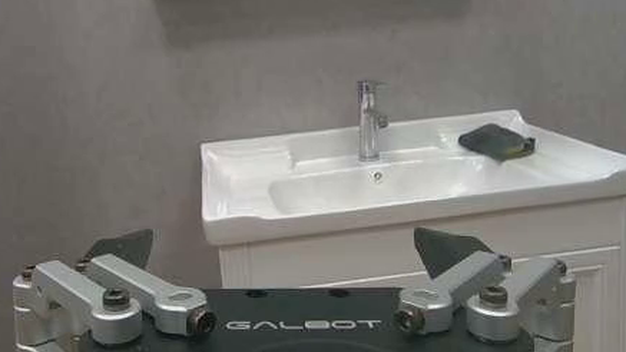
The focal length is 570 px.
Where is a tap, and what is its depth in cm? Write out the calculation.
Pixel: (373, 120)
Edges: (373, 82), (373, 160)
Span in the image = 160 − 82 = 78 px
True span ≈ 18.0 cm
Distance from the camera = focal length × true span / span in the image = 570 × 18.0 / 78 = 131.5 cm
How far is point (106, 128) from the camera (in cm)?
127.6
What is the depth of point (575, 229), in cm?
93.3
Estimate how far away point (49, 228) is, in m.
1.303
